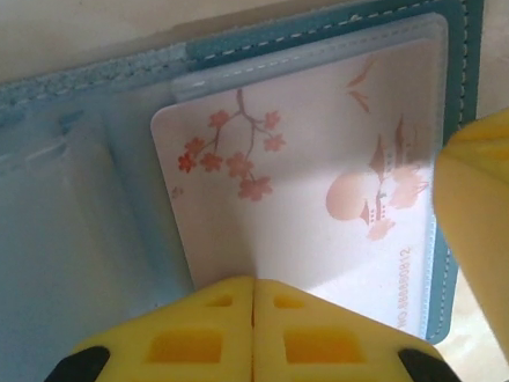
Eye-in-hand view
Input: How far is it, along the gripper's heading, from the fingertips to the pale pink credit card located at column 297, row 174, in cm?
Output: 0.6 cm
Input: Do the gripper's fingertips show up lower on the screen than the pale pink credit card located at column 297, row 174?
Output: yes
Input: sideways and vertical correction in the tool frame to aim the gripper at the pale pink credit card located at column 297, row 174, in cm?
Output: right: 0.8 cm, up: 2.7 cm
